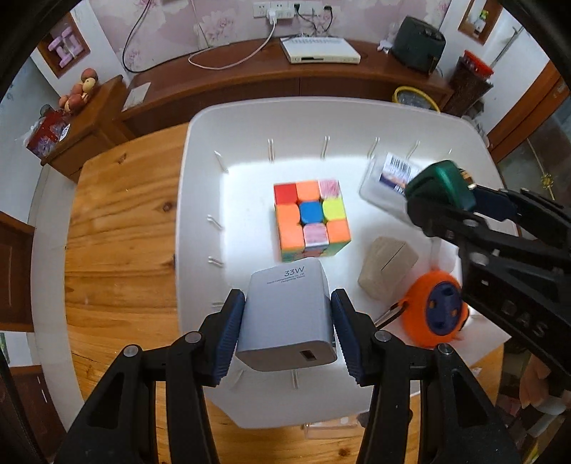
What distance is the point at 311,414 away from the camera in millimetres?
105

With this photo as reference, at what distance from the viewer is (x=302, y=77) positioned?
28.51 inches

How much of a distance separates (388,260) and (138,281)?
26.1 cm

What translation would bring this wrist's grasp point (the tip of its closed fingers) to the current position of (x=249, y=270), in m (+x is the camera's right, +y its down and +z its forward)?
(-0.034, -0.004, 0.075)

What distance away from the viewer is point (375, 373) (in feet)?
0.192

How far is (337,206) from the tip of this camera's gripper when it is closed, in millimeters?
80

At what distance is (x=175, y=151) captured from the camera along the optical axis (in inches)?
9.61

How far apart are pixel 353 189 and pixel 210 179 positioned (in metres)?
0.149

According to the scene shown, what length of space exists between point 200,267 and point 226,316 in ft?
0.249

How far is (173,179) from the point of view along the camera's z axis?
0.233m

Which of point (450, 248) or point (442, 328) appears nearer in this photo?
point (442, 328)

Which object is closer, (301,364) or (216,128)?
(301,364)

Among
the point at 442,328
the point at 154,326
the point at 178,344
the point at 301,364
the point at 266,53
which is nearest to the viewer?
the point at 178,344

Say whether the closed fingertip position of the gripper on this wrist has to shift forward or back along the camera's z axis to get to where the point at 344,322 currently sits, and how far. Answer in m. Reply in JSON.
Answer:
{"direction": "back", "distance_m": 0.045}

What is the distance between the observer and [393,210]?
218 mm

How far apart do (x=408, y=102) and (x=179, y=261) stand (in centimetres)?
111.4

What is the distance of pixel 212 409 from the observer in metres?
0.169

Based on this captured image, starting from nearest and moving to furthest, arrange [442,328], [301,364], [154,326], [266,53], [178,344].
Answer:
[178,344], [301,364], [442,328], [154,326], [266,53]

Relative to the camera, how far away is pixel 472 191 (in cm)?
9.2

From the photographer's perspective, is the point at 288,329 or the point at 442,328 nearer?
the point at 288,329

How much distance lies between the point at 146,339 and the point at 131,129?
3.483 feet

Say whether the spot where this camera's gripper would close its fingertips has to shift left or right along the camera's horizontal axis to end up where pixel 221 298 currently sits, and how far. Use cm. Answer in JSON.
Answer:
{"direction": "left", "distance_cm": 5.9}

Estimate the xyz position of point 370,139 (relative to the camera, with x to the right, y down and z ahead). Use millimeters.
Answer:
(92, -109, 210)

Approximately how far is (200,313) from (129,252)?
14.7 cm

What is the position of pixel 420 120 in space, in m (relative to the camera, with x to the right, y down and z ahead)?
(0.142, -0.126, 0.177)

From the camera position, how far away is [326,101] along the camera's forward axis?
0.526ft

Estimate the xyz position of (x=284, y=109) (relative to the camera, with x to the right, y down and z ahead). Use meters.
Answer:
(-0.002, -0.112, 0.167)
